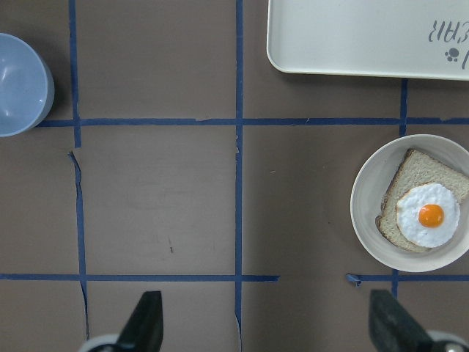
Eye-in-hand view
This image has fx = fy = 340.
delta to the bread (gripper frame): 25.0 cm to the right, then 3.5 cm up, then 33.0 cm forward.
